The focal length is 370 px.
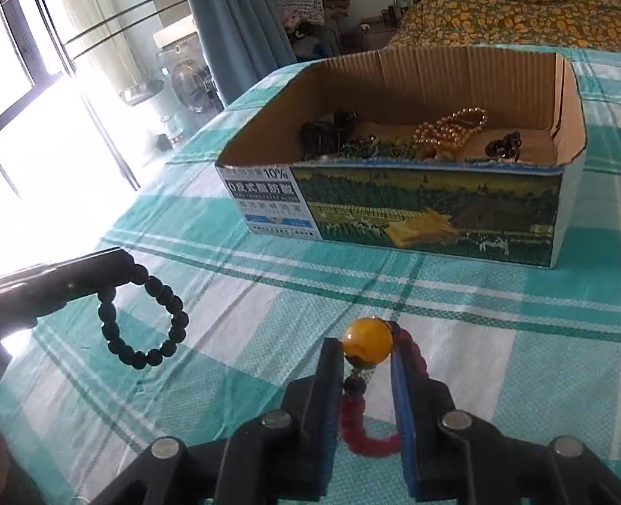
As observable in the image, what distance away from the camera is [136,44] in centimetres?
256.0

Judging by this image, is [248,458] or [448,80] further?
[448,80]

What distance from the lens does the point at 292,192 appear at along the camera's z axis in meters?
0.286

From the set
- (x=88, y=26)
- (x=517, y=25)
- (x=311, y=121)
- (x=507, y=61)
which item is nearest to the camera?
(x=507, y=61)

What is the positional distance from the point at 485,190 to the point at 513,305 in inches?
3.10

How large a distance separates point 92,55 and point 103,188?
3.966 feet

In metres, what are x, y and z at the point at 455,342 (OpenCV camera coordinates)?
(0.089, 0.056, 0.210)

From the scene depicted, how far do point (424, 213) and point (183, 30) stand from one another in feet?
9.047

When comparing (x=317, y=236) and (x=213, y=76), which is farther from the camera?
(x=213, y=76)

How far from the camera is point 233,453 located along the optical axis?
65mm

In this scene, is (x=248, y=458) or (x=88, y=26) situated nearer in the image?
(x=248, y=458)

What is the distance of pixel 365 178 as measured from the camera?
0.781 ft

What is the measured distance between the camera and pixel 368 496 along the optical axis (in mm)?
165

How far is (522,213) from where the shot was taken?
0.644ft

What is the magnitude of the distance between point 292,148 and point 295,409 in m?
0.359

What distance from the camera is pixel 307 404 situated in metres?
0.083

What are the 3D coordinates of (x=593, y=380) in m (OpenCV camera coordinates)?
(0.159, 0.076, 0.155)

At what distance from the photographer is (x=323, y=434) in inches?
2.91

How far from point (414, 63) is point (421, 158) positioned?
11.1 cm

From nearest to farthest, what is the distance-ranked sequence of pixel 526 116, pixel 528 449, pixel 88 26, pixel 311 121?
pixel 528 449 → pixel 526 116 → pixel 311 121 → pixel 88 26

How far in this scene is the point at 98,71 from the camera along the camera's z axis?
243.6cm

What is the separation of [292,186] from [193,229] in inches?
7.03

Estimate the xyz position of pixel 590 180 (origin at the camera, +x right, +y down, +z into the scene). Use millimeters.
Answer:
(248, -66, 254)
